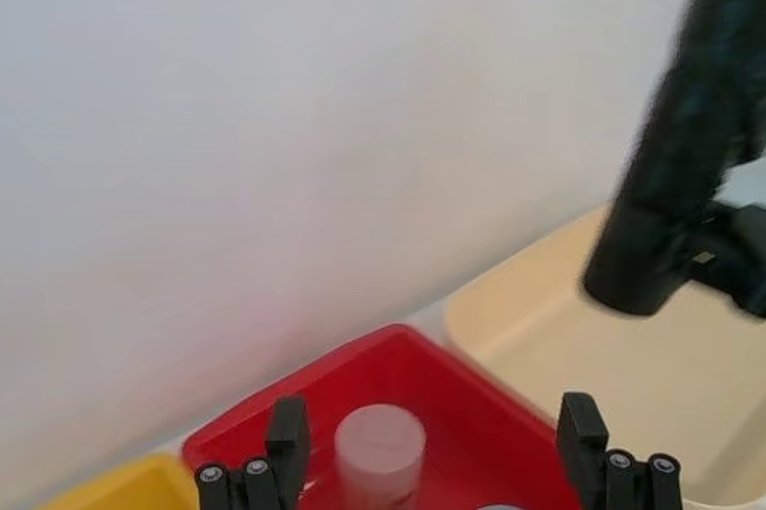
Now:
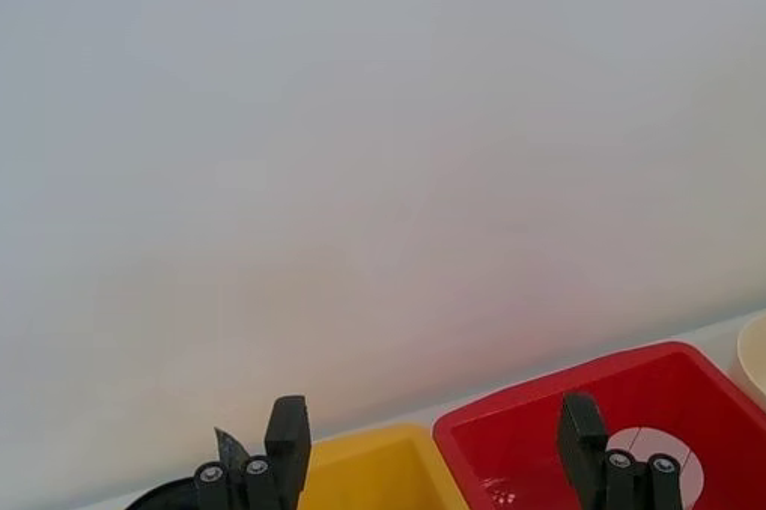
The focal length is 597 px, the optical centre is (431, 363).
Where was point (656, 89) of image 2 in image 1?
[329, 109]
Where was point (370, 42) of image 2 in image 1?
[20, 87]
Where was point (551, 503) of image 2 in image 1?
[315, 492]
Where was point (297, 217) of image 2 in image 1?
out of view
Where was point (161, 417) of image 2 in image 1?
out of view
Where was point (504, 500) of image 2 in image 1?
hidden
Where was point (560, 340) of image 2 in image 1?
[302, 342]
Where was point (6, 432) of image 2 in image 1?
out of view
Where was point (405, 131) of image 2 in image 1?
[85, 171]
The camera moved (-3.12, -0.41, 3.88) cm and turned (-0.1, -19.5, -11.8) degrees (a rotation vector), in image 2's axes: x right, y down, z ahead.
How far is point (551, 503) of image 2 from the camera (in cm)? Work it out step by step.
Match in image 1: (315, 492)
Lens distortion: small
Without the rotation = (315, 492) rotated by (0.1, 19.5, 11.8) degrees = (495, 484)
Shift in x = 495 − 551 = -56 px
Pixels from centre = 495 − 431 = 64 px
Depth = (focal length × move right − pixels from centre × move ahead) ÷ shift = (597 × (-3.12) − 64 × 3.88) ÷ (-56) = (-1862.64 − 248.32) ÷ (-56) = -2110.96 ÷ (-56) = 37.7 cm
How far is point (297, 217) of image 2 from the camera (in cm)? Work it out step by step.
Match in image 1: out of view, so can't triangulate
Estimated depth ≈ 32.2 cm
